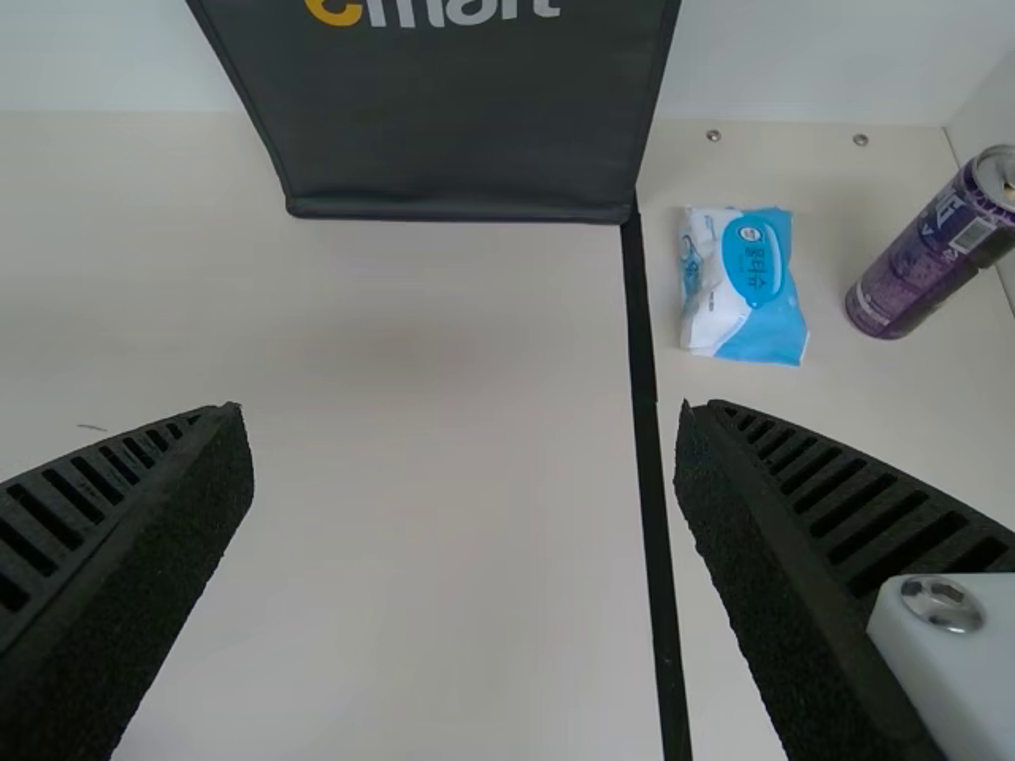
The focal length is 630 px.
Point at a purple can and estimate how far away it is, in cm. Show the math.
Pixel: (936, 244)
Opposite edges: (915, 218), (976, 274)
Size in the image = √((976 - 915)² + (274 - 218)²) = 83 px
True size ≈ 5.2 cm
Distance from the camera = focal length · true size / size in the image = 630 · 5.2 / 83 = 39.5 cm
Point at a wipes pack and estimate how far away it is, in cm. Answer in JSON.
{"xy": [744, 286], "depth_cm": 45.3}
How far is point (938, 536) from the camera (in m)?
0.07
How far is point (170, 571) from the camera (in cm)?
8.4
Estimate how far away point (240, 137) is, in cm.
58.1
